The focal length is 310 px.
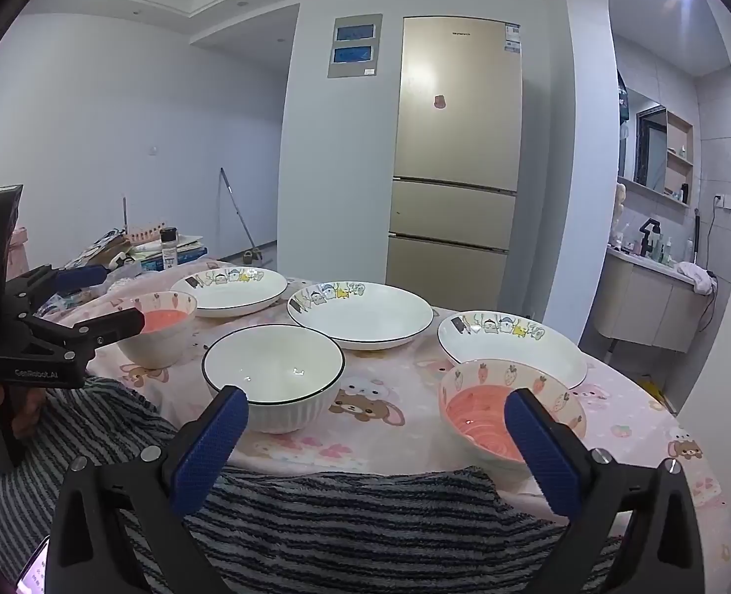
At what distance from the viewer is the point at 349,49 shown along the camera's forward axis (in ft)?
4.82

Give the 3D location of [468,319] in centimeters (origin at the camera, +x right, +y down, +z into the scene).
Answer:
(14.9, 3.3, 42.3)

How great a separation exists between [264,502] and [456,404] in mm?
171

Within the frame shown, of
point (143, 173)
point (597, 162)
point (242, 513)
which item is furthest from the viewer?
point (143, 173)

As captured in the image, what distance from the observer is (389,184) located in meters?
1.72

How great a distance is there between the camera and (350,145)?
1709 millimetres

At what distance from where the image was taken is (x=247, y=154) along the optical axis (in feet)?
9.89

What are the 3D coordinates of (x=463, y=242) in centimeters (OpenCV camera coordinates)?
(40.6, -22.9, 120.2)

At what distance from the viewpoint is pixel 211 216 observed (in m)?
2.80

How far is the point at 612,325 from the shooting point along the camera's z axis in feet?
3.71

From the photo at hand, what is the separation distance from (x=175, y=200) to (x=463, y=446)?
2986mm

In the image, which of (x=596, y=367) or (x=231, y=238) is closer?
(x=596, y=367)

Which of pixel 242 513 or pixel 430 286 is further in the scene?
pixel 430 286

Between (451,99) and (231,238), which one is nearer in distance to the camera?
(451,99)

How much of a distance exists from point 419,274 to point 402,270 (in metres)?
0.07

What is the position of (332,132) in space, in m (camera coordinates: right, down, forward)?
(-0.213, -1.038, 1.710)

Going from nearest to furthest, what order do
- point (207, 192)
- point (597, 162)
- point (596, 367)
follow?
point (596, 367) → point (597, 162) → point (207, 192)

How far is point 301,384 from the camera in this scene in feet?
0.86

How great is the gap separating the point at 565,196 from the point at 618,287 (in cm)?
50.6

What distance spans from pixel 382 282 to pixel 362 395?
167.3cm

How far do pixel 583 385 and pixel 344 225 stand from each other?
174.0cm

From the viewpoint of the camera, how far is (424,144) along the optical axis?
112.1cm

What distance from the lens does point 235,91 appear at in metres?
2.51
